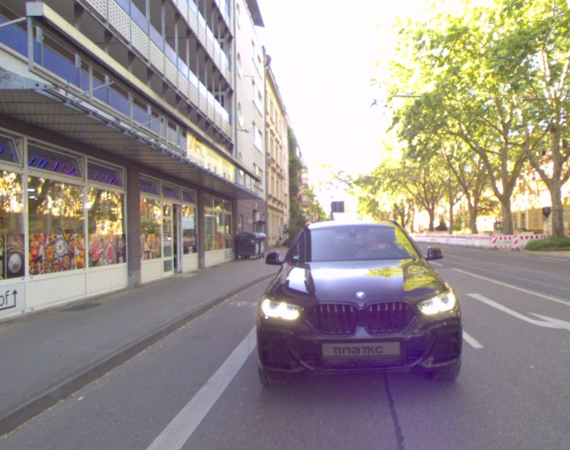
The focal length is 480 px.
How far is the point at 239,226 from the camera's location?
2555cm

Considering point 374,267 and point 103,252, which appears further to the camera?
point 103,252

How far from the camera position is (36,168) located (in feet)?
34.4

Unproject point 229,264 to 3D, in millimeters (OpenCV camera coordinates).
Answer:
(-2285, 1843, 22706)

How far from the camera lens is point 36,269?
8.96 meters

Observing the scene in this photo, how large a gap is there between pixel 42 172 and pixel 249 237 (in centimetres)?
1456

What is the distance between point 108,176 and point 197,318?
4.98 meters

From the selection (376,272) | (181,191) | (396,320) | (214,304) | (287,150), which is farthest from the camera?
(287,150)

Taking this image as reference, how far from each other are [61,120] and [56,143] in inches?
82.3

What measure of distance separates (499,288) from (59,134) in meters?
10.7

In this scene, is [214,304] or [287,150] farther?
[287,150]

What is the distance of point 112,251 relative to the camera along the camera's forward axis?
1183 cm

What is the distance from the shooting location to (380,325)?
166 inches

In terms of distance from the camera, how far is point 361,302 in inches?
165

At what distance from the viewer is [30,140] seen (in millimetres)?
8679

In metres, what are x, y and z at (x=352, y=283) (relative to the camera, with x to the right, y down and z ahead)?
(0.72, 0.59, 4.76)

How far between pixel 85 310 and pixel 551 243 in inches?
1207

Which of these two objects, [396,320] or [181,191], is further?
[181,191]

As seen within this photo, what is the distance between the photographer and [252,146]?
3087 centimetres

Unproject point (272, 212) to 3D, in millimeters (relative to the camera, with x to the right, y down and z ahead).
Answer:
(-610, -1035, 39970)

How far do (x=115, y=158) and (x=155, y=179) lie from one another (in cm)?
288

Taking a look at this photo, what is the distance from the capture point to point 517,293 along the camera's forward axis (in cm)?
1120

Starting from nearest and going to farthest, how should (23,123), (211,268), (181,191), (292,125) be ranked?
(23,123)
(181,191)
(211,268)
(292,125)
